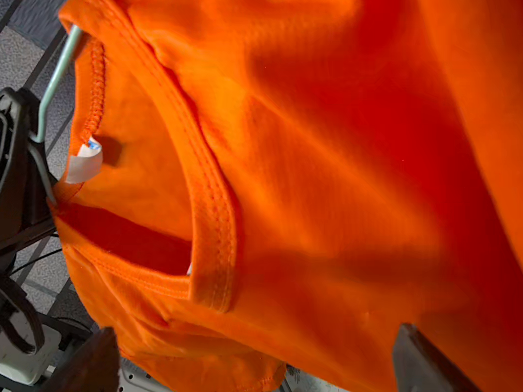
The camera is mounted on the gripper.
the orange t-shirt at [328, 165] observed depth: 9.1 cm
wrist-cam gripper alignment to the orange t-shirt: 2.0 cm right, then 4.5 cm up
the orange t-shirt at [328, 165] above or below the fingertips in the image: above
